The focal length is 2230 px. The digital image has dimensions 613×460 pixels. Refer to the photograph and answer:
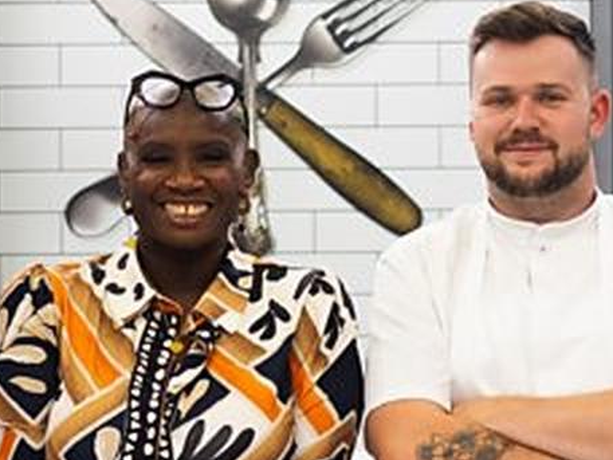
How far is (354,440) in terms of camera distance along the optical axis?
2.96 m

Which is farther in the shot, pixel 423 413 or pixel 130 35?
pixel 130 35

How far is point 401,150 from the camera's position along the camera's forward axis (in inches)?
229

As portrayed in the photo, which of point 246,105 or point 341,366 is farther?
point 246,105

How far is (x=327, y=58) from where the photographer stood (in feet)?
19.1

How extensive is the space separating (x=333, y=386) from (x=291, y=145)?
9.71 feet

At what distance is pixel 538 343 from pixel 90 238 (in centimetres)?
290

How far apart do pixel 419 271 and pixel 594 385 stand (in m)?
0.29

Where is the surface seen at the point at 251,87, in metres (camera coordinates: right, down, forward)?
(-0.14, -0.37, 5.80)

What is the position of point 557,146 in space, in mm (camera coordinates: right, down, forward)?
(336, -111, 3000)

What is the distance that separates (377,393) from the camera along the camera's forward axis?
3.02m

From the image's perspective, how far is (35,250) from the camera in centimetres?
581

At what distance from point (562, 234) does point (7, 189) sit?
9.67 ft

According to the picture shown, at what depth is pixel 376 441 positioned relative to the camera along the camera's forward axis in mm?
2976

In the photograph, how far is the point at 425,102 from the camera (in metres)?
5.82

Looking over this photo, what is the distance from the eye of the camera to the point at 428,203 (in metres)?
5.83

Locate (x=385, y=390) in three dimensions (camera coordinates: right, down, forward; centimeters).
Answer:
(11, 22, 301)

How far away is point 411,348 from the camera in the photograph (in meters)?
3.02

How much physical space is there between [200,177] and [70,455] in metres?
0.39

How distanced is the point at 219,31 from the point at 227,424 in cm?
310
